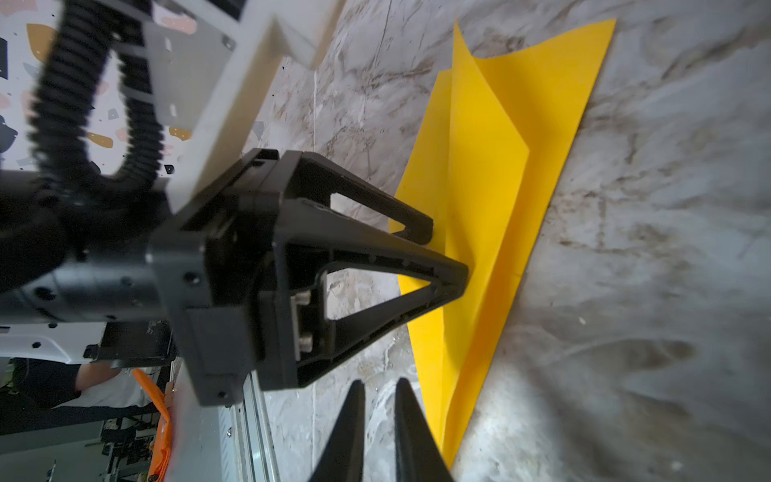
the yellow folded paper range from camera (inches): 4.5
